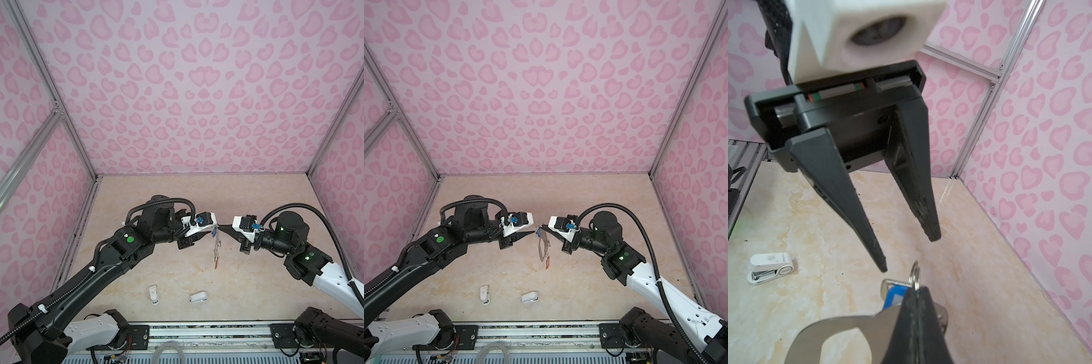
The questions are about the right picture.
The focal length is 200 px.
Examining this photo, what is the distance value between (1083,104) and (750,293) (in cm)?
81.7

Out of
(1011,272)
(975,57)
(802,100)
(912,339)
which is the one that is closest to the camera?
(912,339)

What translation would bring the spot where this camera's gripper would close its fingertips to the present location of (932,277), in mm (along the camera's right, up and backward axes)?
(51, -155, -370)

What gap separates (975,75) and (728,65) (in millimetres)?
724

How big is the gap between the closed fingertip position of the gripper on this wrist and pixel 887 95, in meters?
0.102

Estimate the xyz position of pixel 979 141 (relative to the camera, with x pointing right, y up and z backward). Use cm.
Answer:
(29.0, 15.6, -83.8)

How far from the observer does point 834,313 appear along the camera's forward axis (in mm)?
353

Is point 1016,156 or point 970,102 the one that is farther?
point 970,102

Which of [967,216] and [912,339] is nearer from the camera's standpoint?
[912,339]

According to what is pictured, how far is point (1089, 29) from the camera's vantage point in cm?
51.8

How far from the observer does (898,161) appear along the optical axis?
0.491ft

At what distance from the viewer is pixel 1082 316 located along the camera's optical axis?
48.0 centimetres

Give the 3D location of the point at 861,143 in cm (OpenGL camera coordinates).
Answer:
(-3.4, 2.5, -14.3)

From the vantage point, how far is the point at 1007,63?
0.708 metres

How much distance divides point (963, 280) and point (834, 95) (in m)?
0.487

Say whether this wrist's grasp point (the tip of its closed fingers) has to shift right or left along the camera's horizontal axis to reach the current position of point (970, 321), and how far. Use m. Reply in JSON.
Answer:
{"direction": "right", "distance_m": 0.122}

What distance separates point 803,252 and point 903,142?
396 mm

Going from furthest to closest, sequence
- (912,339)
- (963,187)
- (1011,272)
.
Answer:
(963,187), (1011,272), (912,339)

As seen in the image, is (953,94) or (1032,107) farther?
(953,94)

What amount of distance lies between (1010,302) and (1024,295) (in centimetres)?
5.5

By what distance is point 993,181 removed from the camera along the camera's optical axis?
756 millimetres

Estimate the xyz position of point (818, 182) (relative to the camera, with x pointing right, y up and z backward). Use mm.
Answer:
(-45, 0, -101)

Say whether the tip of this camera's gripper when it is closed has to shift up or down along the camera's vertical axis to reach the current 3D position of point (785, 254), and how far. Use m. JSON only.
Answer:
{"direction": "down", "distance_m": 0.072}

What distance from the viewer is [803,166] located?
10.0 centimetres

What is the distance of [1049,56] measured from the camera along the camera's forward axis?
0.604m

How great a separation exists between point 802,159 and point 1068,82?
0.713 meters

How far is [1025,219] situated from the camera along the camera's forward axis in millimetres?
632
